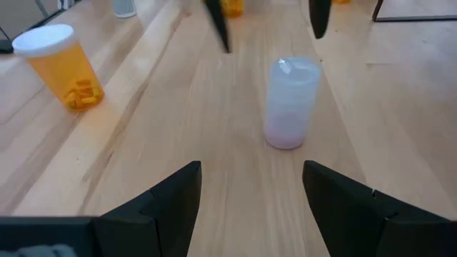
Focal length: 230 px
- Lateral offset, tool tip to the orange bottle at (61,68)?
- left: 149 millimetres
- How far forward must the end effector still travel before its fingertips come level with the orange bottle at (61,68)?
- 98 millimetres
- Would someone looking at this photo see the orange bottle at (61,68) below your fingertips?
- no
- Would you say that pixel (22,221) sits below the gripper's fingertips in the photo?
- yes
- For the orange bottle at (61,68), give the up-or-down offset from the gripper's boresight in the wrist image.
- up: 37 millimetres
